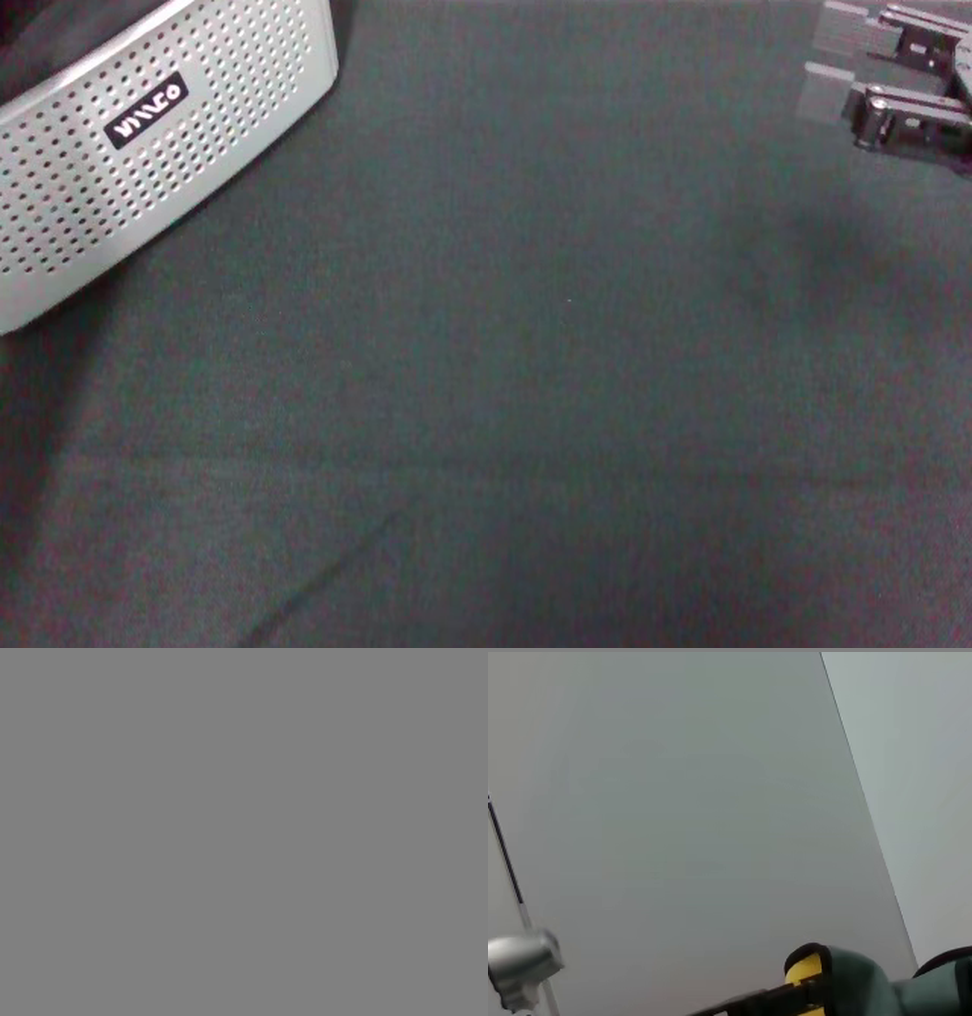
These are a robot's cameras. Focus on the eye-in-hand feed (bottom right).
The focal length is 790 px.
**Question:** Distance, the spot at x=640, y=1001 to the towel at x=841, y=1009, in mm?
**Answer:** 290

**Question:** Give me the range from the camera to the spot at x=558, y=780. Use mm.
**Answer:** 814

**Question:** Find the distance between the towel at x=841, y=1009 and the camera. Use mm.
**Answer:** 578

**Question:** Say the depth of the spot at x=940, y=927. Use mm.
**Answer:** 838

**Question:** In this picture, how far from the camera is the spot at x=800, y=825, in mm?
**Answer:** 873

